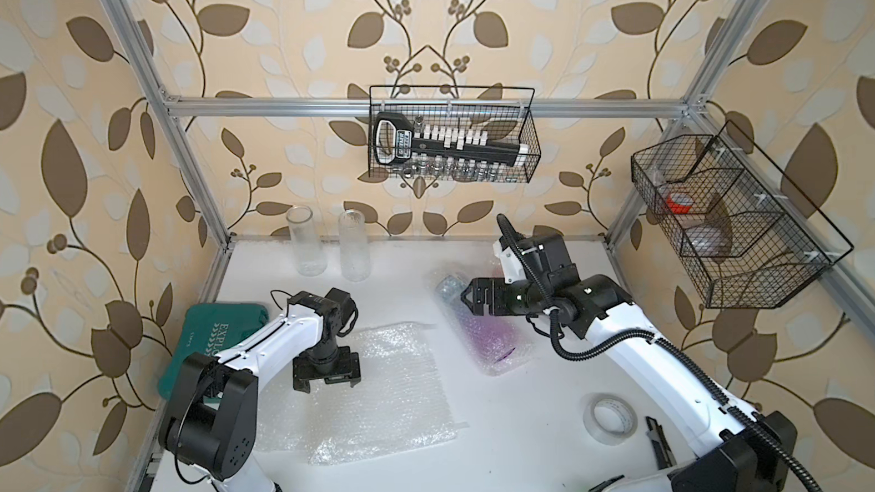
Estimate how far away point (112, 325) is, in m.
0.792
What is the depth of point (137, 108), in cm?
87.9
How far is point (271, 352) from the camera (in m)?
0.533
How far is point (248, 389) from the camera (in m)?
0.459
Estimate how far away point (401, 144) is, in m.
0.868
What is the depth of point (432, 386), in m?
0.932
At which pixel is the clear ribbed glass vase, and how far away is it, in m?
(356, 259), 1.092 m
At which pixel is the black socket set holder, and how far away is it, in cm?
(396, 137), 85.4 cm
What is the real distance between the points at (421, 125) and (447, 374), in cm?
54.5
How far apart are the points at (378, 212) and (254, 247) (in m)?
0.387
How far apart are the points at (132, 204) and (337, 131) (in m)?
0.480
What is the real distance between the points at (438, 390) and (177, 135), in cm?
86.6
